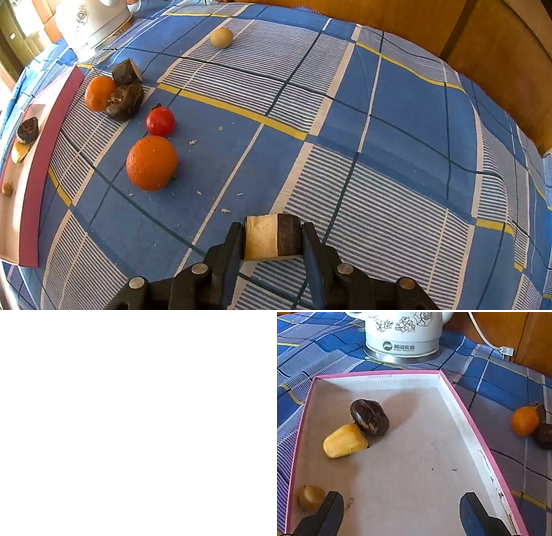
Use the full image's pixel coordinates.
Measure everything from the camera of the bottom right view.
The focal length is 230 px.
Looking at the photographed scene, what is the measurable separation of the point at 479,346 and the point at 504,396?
0.710 ft

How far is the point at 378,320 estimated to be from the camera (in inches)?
14.22

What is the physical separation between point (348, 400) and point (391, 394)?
6.1cm

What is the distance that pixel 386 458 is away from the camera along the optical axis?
9.25 inches

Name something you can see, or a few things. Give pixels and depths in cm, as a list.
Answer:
- small yellowish ball (310,497): 16.5 cm
- pink-rimmed tray (480,443): 23.1 cm
- white ceramic kettle (403,315): 34.5 cm
- dark brown fruit (369,416): 23.7 cm

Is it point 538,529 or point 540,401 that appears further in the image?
point 540,401

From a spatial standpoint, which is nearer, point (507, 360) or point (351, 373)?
point (351, 373)

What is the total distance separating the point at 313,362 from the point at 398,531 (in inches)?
12.70

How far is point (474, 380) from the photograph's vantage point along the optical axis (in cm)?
37.8

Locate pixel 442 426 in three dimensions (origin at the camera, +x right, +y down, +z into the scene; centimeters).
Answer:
(3.5, 0.3, 28.1)

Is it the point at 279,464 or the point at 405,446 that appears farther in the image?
the point at 405,446

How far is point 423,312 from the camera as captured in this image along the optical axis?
0.349 meters

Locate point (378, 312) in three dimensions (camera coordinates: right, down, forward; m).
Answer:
(-0.060, -0.194, 0.354)

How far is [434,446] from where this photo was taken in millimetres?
255

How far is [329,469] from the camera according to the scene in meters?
0.215

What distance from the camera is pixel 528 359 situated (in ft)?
1.632

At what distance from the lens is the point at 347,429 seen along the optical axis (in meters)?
0.217

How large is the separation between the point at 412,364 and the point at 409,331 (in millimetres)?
64
